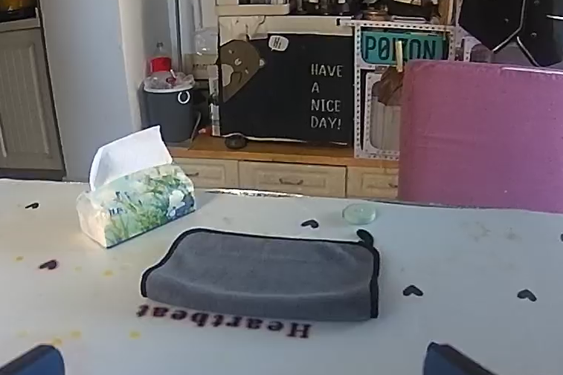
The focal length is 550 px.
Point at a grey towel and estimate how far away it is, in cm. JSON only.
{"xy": [222, 272], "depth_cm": 73.3}
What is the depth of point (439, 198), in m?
1.992
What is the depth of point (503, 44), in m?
1.886
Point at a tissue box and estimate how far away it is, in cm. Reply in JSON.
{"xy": [139, 202], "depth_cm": 82.7}
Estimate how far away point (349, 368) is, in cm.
57.3
